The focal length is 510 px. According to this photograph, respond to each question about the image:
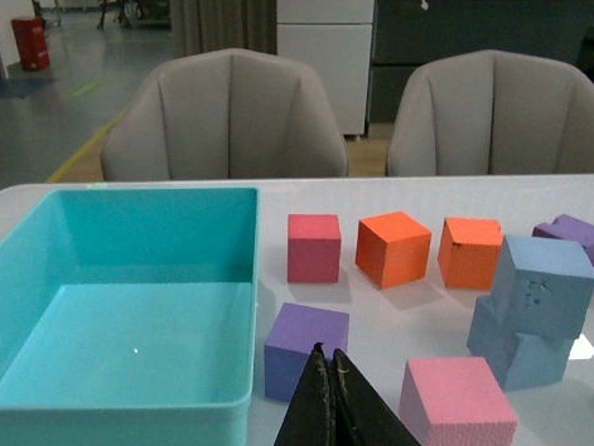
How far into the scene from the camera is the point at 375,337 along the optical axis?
19.86 inches

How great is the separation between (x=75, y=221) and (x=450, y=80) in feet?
2.628

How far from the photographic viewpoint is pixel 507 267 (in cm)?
41.4

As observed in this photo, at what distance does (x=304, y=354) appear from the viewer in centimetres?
38.7

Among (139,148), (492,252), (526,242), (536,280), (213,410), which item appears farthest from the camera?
(139,148)

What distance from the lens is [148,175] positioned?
3.309ft

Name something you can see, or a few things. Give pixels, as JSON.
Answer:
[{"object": "purple cube", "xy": [305, 349]}]

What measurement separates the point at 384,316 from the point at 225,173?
637 millimetres

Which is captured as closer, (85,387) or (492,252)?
(85,387)

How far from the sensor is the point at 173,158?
1.053m

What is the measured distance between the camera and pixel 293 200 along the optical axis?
795 millimetres

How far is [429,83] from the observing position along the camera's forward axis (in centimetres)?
103.8

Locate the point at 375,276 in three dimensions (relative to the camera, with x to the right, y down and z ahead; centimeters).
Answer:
(8.9, 6.1, 57.8)

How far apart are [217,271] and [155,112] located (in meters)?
0.545

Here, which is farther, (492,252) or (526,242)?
(492,252)

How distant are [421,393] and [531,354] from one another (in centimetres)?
13.0

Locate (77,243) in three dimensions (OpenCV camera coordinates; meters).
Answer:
(-0.261, 0.025, 0.583)

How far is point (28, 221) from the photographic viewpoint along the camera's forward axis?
49.7 centimetres
